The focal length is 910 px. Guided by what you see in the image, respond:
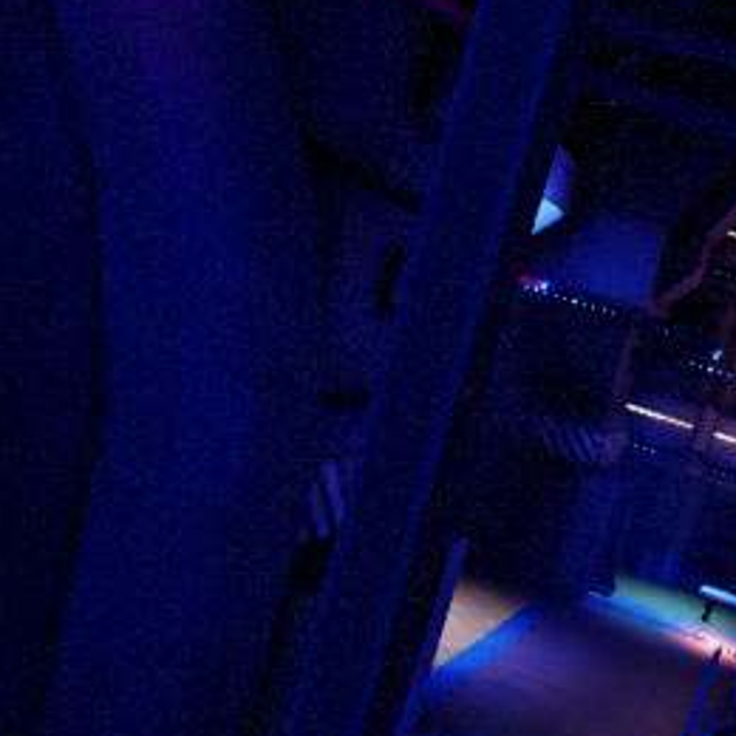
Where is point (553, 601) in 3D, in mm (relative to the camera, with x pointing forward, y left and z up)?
(18382, -3962, -4973)

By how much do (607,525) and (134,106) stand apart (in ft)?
50.6

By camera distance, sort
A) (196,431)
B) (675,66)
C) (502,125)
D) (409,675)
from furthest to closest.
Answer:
(675,66) → (409,675) → (196,431) → (502,125)

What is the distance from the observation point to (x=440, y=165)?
1.98 meters

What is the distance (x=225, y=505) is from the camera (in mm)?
5998

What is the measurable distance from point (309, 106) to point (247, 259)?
224 cm

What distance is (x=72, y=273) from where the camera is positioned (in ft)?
21.8

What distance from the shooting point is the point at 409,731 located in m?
10.7

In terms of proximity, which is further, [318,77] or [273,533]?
[318,77]

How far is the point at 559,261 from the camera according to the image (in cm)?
1980

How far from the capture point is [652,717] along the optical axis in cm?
1333

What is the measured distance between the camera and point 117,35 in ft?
20.0

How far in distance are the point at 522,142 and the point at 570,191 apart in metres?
17.9

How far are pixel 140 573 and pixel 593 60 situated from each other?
14285mm

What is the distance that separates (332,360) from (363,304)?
0.63 m

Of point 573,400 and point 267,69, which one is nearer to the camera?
point 267,69

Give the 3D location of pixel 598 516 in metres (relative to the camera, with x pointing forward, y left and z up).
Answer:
(18.56, -4.96, -3.18)

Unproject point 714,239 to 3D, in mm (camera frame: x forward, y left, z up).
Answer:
(19768, -7802, 2850)

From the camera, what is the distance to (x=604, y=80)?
4.48m

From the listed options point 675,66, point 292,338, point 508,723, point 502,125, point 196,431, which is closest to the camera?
point 502,125

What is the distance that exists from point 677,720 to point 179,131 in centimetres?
1191

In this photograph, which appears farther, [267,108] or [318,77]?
[318,77]

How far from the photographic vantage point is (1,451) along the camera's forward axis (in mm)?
6891
